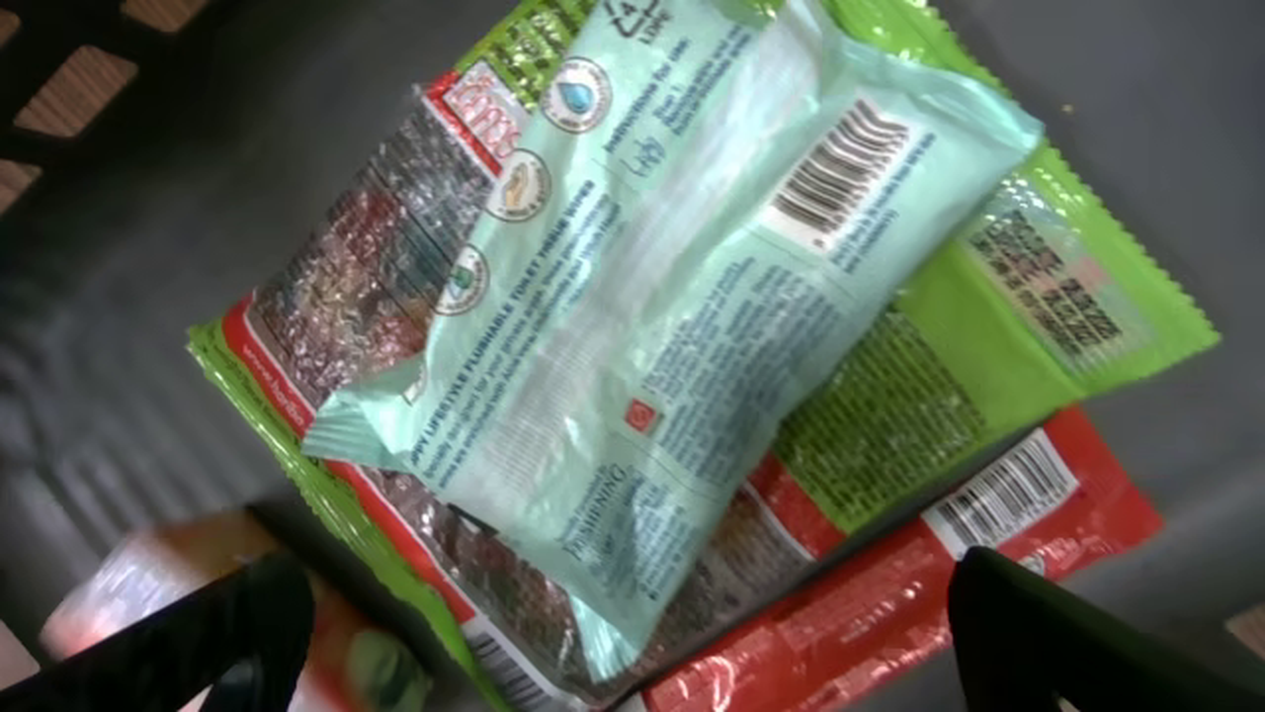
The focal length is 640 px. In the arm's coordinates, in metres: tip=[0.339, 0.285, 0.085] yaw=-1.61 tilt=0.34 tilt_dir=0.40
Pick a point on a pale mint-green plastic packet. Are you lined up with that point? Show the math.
Pale mint-green plastic packet: pixel (673, 339)
Spot straight below the gripper: (668, 456)
Offset right in the image: about 0.005 m
Offset up in the image: about 0.034 m
Image right, in the arm's axes = (cos(yaw), sin(yaw)) = (cos(-1.61), sin(-1.61)) = (-0.039, -0.999)
Image up, in the arm's axes = (-sin(yaw), cos(yaw)) = (0.999, -0.039)
Move = offset right * image right + offset up * image up = 0.005 * (-0.039, -0.999) + 0.034 * (0.999, -0.039) = (0.034, -0.006) m
New position = tip + move = (0.339, 0.285) + (0.034, -0.006) = (0.373, 0.279) m
Distance to move = sqrt(0.034^2 + (-0.006)^2) = 0.035 m
Lined up (within 0.02 m)? 0.035 >= 0.02, so no
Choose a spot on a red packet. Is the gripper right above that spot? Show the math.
Red packet: pixel (900, 598)
Spot straight below the gripper: (668, 456)
Offset right in the image: about 0.055 m
Offset up in the image: about -0.029 m
Image right, in the arm's axes = (cos(yaw), sin(yaw)) = (cos(-1.61), sin(-1.61)) = (-0.039, -0.999)
Image up, in the arm's axes = (-sin(yaw), cos(yaw)) = (0.999, -0.039)
Move = offset right * image right + offset up * image up = 0.055 * (-0.039, -0.999) + (-0.029) * (0.999, -0.039) = (-0.031, -0.054) m
New position = tip + move = (0.339, 0.285) + (-0.031, -0.054) = (0.308, 0.231) m
Distance to move = sqrt((-0.031)^2 + (-0.054)^2) = 0.062 m
Lined up (within 0.02 m)? 0.062 >= 0.02, so no
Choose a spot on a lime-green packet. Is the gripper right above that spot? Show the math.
Lime-green packet: pixel (1046, 297)
Spot straight below the gripper: (668, 456)
Offset right in the image: about 0.072 m
Offset up in the image: about 0.042 m
Image right, in the arm's axes = (cos(yaw), sin(yaw)) = (cos(-1.61), sin(-1.61)) = (-0.039, -0.999)
Image up, in the arm's axes = (-sin(yaw), cos(yaw)) = (0.999, -0.039)
Move = offset right * image right + offset up * image up = 0.072 * (-0.039, -0.999) + 0.042 * (0.999, -0.039) = (0.039, -0.074) m
New position = tip + move = (0.339, 0.285) + (0.039, -0.074) = (0.378, 0.211) m
Distance to move = sqrt(0.039^2 + (-0.074)^2) = 0.084 m
Lined up (within 0.02 m)? 0.084 >= 0.02, so no
